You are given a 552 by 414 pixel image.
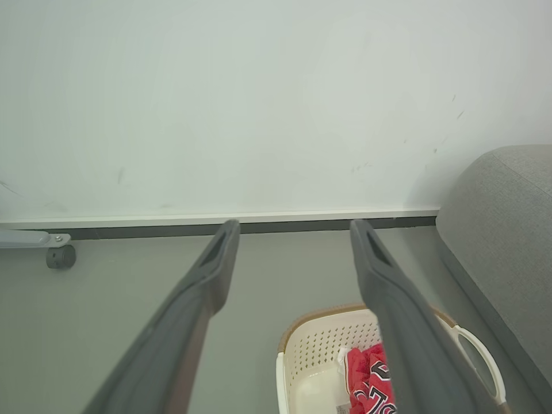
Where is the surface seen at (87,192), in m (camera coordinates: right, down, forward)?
(-0.441, -0.034, 0.666)

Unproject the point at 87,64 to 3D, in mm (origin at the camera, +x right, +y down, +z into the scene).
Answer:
(-344, -262, 523)

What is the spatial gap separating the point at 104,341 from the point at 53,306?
0.511 feet

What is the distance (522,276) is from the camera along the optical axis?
0.43 meters

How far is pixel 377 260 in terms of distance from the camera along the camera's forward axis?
3.40 inches

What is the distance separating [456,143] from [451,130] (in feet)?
0.14

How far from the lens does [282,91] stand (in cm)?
57.9

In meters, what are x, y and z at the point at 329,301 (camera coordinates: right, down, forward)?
(0.124, 0.216, 0.619)

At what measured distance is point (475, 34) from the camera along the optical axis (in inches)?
21.16

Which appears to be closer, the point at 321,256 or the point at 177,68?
the point at 177,68

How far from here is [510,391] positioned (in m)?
0.45

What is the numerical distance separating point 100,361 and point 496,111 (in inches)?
39.86

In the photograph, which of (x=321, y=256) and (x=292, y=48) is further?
(x=321, y=256)

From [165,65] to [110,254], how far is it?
46.2 cm

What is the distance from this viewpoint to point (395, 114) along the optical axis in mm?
623

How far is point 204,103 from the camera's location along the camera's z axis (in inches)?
22.86

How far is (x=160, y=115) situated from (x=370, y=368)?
61.4 centimetres

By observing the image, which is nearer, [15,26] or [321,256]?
[15,26]

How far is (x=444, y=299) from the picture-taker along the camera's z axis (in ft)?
2.03

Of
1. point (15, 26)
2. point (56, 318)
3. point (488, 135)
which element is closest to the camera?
point (15, 26)

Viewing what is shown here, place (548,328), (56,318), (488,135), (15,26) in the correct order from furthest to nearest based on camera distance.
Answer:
(488,135)
(56,318)
(15,26)
(548,328)

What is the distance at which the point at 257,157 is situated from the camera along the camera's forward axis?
65.6 centimetres

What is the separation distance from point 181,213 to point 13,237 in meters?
0.36
